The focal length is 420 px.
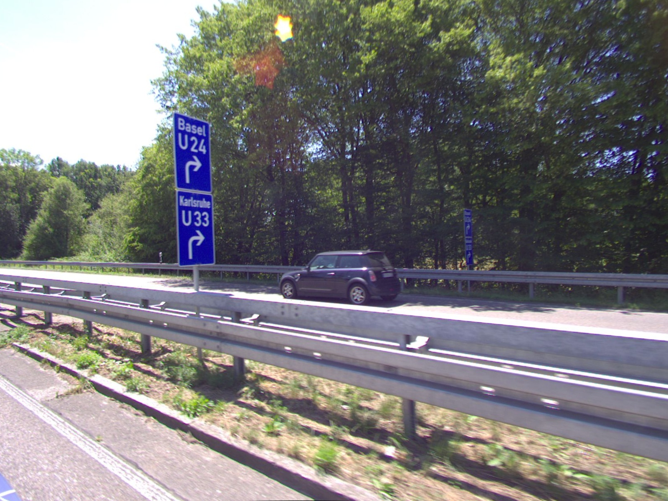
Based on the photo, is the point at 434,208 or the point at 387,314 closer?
the point at 387,314

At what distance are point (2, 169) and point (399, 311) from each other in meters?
66.2

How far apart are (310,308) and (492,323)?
436cm

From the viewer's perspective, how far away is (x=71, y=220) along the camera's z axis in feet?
163

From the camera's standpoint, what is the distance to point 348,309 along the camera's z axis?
10.3 m

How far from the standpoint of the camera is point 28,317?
9143 mm

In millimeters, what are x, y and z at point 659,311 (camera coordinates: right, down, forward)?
(7294, 1335, 9964)

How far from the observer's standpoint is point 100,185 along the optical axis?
249 feet

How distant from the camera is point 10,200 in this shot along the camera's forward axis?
59348mm

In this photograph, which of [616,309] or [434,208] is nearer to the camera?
[616,309]

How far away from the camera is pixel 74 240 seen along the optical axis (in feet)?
166

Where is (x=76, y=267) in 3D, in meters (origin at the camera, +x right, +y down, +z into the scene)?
(-20.37, 1.30, 31.55)

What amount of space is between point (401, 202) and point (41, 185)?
60711 millimetres

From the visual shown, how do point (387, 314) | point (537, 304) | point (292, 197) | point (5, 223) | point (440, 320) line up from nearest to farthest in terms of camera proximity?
point (440, 320), point (387, 314), point (537, 304), point (292, 197), point (5, 223)

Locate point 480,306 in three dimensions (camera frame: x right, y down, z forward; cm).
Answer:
(370, 138, 1089)

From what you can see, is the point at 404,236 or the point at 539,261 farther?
the point at 404,236

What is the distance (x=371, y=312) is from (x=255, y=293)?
20.4ft

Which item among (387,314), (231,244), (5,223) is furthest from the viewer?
(5,223)

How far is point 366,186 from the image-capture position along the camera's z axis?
24.7 m

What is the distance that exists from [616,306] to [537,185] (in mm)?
4619

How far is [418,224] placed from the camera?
18.4 m

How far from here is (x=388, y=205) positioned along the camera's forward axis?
19.0m

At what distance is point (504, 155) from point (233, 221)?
16.5 m
